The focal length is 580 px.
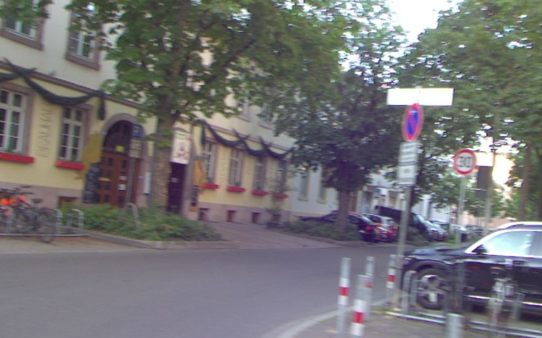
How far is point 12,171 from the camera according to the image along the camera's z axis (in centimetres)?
1903

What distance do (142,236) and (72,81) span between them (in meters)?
7.94

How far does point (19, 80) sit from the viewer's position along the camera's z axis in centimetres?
1909

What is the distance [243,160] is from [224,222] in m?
3.49

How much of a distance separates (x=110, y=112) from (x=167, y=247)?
874 centimetres

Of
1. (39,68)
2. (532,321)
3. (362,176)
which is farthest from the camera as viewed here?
(362,176)

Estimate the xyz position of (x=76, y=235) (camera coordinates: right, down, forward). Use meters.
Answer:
(-5.18, 1.74, 15.82)

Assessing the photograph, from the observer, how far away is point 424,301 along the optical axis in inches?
393

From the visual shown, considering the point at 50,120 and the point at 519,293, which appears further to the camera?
the point at 50,120

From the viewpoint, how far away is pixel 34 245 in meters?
13.0

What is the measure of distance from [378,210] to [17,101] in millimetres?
26998

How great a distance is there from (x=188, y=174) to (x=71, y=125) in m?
6.97

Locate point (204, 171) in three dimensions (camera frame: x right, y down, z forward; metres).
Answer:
(-3.09, 0.14, 27.73)

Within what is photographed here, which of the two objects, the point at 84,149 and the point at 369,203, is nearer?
the point at 84,149

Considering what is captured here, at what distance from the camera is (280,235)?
26406 millimetres

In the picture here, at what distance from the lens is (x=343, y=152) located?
26.4 meters

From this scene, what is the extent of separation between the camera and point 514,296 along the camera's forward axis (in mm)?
7721

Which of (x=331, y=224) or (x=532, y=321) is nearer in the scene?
(x=532, y=321)

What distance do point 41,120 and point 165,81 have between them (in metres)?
6.25

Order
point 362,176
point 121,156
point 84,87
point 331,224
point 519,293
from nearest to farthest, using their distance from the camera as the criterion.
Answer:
point 519,293 < point 84,87 < point 121,156 < point 362,176 < point 331,224

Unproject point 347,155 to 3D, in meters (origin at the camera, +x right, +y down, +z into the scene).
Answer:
(3.45, -0.57, 26.03)

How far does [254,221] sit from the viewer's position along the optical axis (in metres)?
32.4

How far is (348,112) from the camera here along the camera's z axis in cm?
2699
